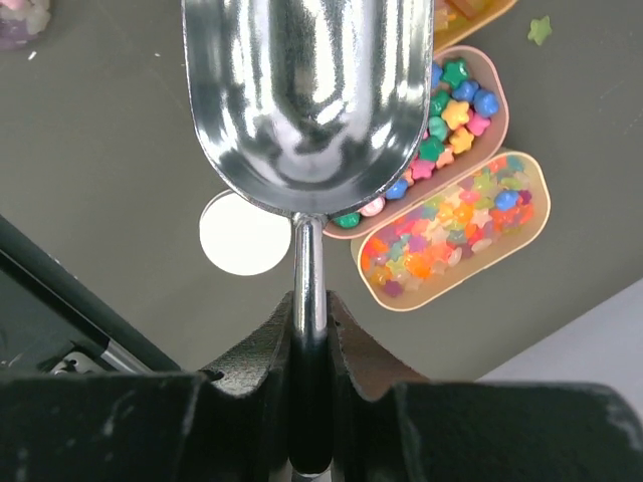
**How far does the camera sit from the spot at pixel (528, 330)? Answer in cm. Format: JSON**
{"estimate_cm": 49.6}

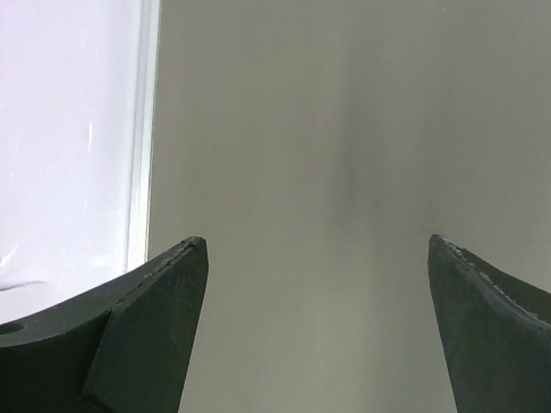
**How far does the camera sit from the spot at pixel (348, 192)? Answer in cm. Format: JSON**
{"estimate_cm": 30.6}

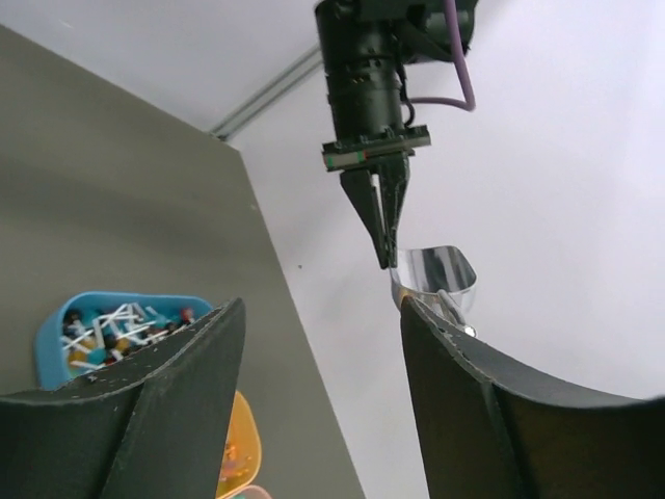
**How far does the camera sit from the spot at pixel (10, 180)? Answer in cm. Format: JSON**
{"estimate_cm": 38.9}

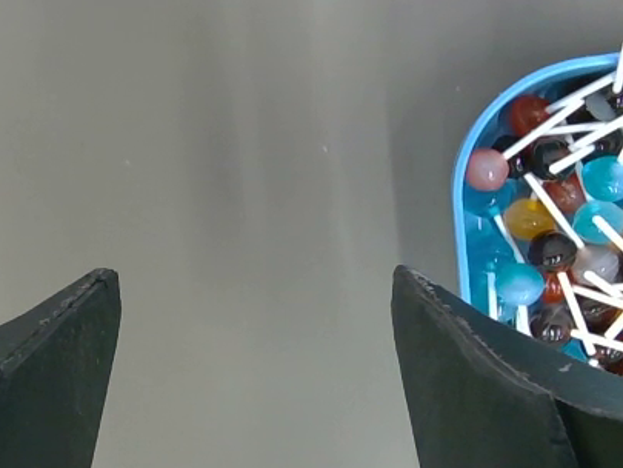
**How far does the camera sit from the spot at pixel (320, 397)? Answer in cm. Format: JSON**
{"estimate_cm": 24.6}

